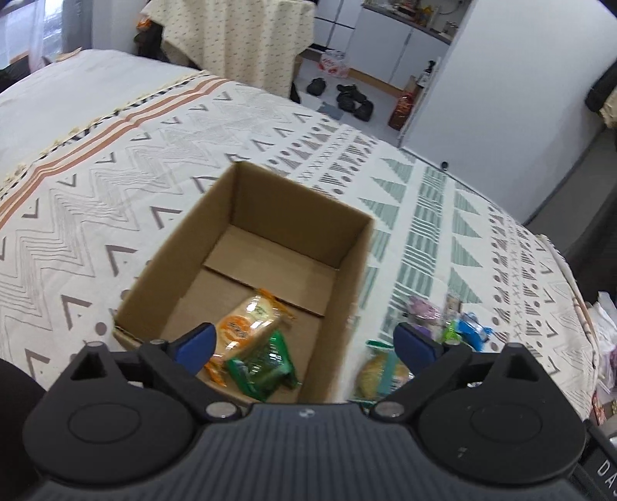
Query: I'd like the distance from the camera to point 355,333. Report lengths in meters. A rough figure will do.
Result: About 0.30 m
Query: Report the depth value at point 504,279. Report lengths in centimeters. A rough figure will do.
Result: About 43 cm
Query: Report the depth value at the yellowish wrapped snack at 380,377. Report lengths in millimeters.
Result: About 246 mm
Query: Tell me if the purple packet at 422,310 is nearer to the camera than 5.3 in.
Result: No
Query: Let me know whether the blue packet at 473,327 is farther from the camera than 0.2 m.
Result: Yes
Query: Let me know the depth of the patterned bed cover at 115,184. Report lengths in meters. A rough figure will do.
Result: About 0.34 m
